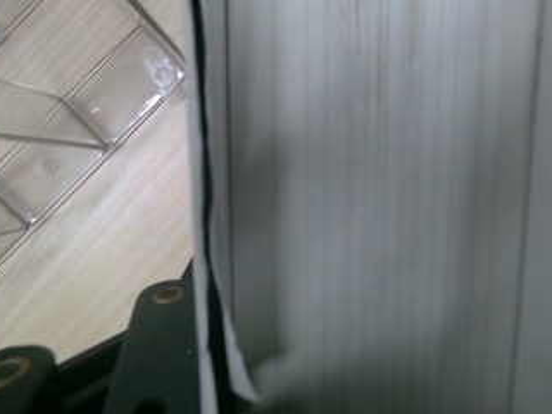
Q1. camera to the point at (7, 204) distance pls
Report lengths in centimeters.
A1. 26.4

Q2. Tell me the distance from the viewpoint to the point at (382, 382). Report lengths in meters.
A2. 0.061

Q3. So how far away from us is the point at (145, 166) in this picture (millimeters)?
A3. 265

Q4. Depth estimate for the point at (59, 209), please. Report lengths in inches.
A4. 10.5

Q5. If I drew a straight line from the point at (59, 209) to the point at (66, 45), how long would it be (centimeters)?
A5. 11.1

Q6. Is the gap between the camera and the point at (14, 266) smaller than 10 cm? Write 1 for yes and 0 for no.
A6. 0

